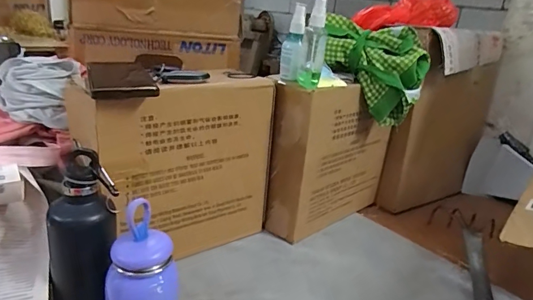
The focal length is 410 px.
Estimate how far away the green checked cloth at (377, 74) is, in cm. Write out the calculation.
Edge pixels: (382, 28), (382, 125)
Actual size ~ 17.1 cm
Size in pixels = 125 - 28 = 97 px
Depth = focal length * actual size / size in pixels = 410 * 17.1 / 97 = 72.3 cm
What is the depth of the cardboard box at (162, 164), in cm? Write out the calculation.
Edge pixels: (70, 131), (271, 131)
Actual size ~ 32.3 cm
Size in pixels = 271 - 70 = 201 px
Depth = focal length * actual size / size in pixels = 410 * 32.3 / 201 = 65.9 cm
